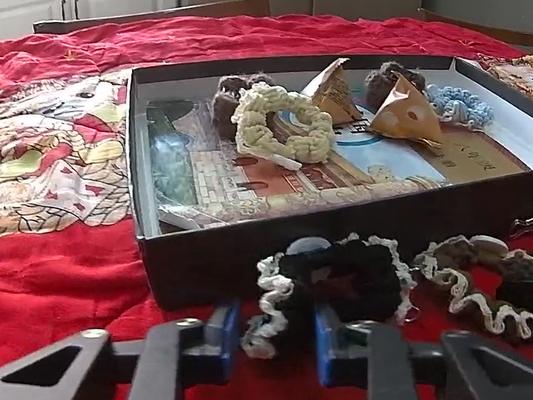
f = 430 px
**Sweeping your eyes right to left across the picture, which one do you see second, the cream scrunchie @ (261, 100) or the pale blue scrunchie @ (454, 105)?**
the cream scrunchie

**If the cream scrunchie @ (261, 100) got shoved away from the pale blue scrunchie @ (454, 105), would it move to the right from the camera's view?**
no

